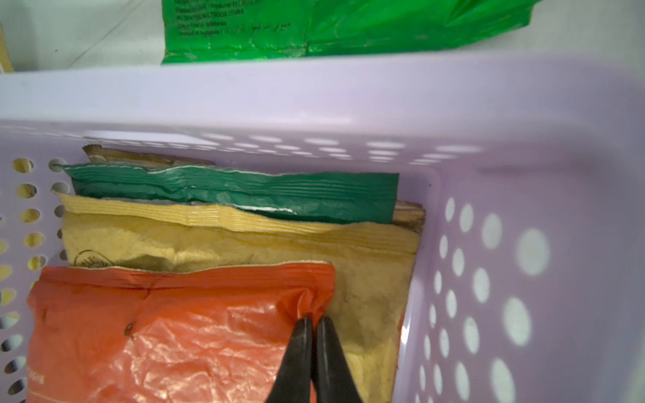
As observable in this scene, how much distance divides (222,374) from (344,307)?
6.1 centimetres

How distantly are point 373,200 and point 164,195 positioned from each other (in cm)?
11.7

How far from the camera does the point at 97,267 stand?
5.37 inches

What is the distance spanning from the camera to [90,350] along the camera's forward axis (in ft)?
0.359

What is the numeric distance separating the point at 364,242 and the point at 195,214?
0.301 ft

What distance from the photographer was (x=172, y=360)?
10.3cm

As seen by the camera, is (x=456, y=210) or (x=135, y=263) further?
(x=135, y=263)

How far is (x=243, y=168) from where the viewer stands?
0.414 feet

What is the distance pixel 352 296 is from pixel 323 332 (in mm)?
26

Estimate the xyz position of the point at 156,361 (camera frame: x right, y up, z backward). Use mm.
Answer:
(-72, -69, -104)

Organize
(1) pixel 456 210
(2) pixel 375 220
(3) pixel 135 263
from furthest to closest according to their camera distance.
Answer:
(3) pixel 135 263, (2) pixel 375 220, (1) pixel 456 210

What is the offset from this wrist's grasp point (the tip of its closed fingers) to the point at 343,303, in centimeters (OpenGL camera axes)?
(1.3, 0.7, -0.8)

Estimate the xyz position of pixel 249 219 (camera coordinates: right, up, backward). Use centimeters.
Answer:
(-3.3, -0.9, -11.8)

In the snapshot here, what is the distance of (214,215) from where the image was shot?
122 millimetres

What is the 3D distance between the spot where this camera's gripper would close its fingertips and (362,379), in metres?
0.034

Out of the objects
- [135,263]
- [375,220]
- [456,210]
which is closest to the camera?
[456,210]

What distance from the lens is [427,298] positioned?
10.4cm

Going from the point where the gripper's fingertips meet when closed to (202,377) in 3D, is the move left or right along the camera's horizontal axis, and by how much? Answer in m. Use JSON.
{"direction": "left", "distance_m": 0.051}

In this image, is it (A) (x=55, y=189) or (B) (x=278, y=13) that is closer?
(B) (x=278, y=13)

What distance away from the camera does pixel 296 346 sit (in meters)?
0.075

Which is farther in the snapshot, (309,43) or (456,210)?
(309,43)

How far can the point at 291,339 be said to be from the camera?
0.258ft

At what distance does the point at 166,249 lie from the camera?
0.404ft

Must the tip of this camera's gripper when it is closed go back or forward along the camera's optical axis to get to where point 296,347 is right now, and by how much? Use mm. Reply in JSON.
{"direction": "back", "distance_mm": 21}

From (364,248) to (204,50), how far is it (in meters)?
0.134

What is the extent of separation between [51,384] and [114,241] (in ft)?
0.220

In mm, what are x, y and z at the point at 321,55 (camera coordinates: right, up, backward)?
(4, 66, -109)
